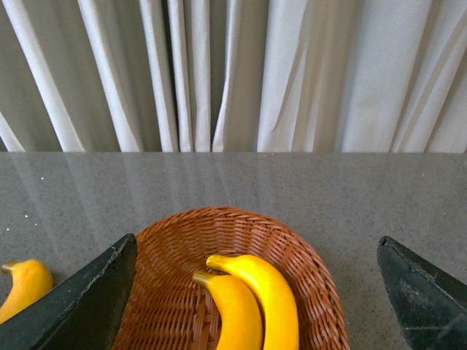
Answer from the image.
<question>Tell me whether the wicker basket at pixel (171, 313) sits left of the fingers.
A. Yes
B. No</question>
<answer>A</answer>
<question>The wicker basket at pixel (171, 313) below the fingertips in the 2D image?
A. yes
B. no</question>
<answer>A</answer>
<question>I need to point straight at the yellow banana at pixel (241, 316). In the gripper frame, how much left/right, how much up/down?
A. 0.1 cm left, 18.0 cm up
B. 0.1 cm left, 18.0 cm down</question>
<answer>B</answer>
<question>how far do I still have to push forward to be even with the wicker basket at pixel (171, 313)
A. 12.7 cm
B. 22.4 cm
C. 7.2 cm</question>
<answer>A</answer>
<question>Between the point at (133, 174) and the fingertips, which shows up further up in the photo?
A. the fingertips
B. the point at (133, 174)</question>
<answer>B</answer>
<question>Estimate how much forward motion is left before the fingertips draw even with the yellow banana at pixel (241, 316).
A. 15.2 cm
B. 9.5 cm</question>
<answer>B</answer>
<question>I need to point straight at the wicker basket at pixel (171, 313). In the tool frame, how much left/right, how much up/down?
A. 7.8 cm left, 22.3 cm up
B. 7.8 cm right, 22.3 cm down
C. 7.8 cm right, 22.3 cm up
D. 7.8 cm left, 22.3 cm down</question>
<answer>D</answer>
